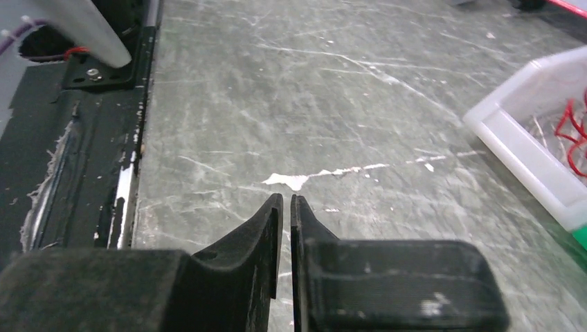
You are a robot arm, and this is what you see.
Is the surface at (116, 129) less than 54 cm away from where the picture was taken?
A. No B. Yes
B
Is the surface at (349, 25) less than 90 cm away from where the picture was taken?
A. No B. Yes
B
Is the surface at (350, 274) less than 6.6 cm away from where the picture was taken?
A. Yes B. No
A
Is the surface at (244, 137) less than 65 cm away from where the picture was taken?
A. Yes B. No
A
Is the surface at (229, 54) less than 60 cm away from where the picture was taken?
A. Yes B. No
A
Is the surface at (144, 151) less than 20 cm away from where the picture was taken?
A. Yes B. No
B
